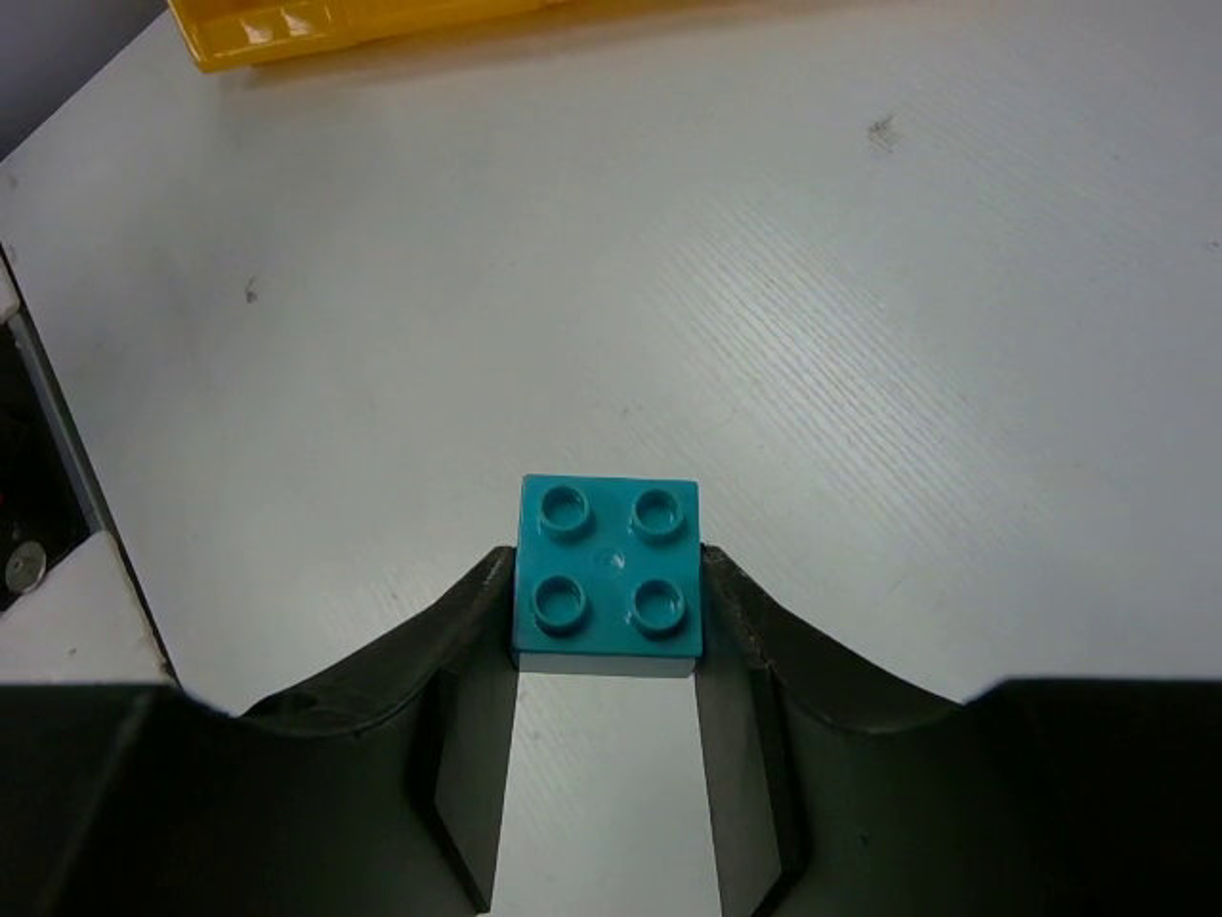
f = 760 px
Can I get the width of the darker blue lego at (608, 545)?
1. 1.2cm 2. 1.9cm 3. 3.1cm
3. 3.1cm
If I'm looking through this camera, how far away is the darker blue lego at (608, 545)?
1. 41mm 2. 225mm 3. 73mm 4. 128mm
4. 128mm
